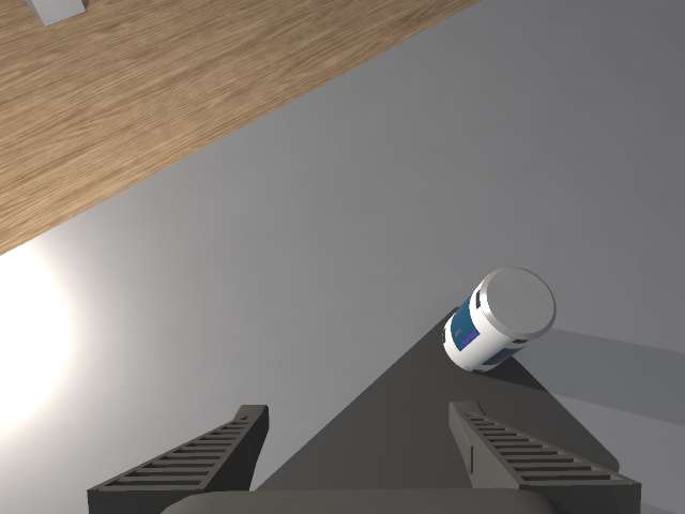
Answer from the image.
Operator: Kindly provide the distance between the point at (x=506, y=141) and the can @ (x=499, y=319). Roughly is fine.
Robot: Around 33 cm.
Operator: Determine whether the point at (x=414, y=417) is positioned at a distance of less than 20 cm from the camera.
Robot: No.
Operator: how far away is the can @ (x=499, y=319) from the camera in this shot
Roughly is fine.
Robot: Around 40 cm.
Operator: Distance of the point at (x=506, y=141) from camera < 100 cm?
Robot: Yes.
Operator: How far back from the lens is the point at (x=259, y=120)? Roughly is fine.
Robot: Around 63 cm.
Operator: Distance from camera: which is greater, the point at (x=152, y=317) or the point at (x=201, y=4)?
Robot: The point at (x=201, y=4).
